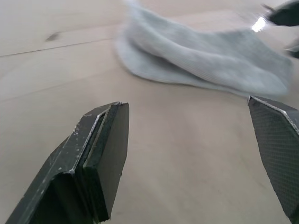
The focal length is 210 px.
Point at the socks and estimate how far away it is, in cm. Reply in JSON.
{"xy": [204, 63], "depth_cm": 19.8}
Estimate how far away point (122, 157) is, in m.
0.08
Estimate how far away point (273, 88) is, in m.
0.22
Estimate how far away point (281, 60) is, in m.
0.25
